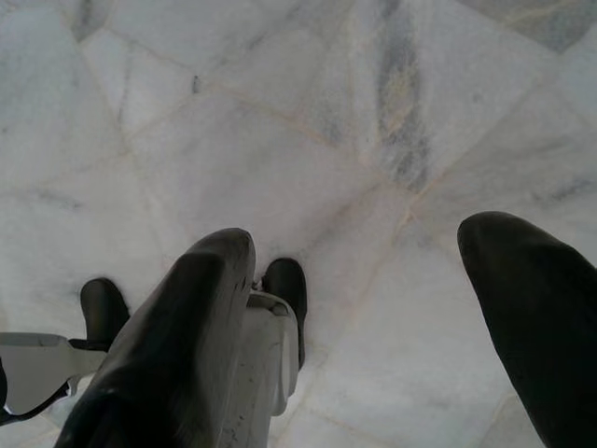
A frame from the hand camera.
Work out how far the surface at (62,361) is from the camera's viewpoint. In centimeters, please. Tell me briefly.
Along the camera's viewing axis, the surface at (62,361) is 46.4 centimeters out.
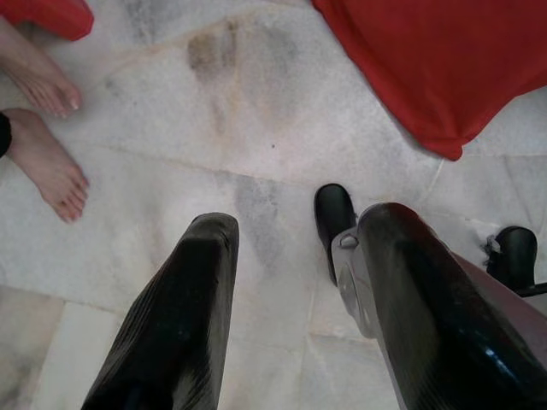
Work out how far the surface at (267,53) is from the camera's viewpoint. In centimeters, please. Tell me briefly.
Along the camera's viewing axis, the surface at (267,53) is 62.8 centimeters out.
